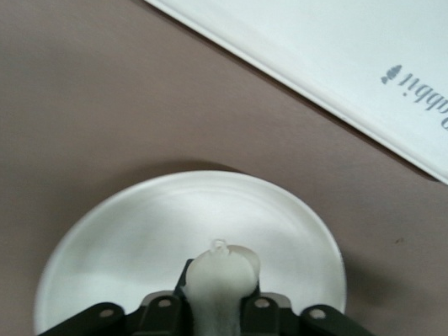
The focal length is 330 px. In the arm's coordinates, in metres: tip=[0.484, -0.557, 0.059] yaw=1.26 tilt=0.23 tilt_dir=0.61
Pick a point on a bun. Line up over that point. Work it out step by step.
Bun: pixel (221, 290)
Spot straight below the gripper: (210, 243)
Gap right in the image ~ -0.004 m
Gap up in the image ~ 0.026 m (measured in the arm's xy plane; from this camera angle, the point appears below the landing spot)
Image right, in the arm's axes = (cos(yaw), sin(yaw)) = (cos(1.26), sin(1.26)) = (0.306, 0.952)
Image up, in the arm's axes = (-sin(yaw), cos(yaw)) = (-0.952, 0.306)
Move = gap right * image right + gap up * image up = -0.004 * (0.306, 0.952) + 0.026 * (-0.952, 0.306) = (-0.026, 0.004) m
Goal = tip + move = (0.484, -0.557) + (-0.026, 0.004) = (0.458, -0.553) m
Length of the move = sqrt((-0.026)**2 + 0.004**2) = 0.026 m
Already lined up (within 0.02 m)? 0.026 >= 0.02, so no
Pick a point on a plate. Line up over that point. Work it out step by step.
Plate: pixel (120, 241)
Spot straight below the gripper: (210, 243)
Gap right in the image ~ -0.057 m
Gap up in the image ~ 0.008 m
Image right, in the arm's axes = (cos(yaw), sin(yaw)) = (cos(1.26), sin(1.26)) = (0.306, 0.952)
Image up, in the arm's axes = (-sin(yaw), cos(yaw)) = (-0.952, 0.306)
Move = gap right * image right + gap up * image up = -0.057 * (0.306, 0.952) + 0.008 * (-0.952, 0.306) = (-0.025, -0.052) m
Goal = tip + move = (0.484, -0.557) + (-0.025, -0.052) = (0.459, -0.609) m
Length of the move = sqrt((-0.025)**2 + (-0.052)**2) = 0.058 m
Already lined up (within 0.02 m)? 0.058 >= 0.02, so no
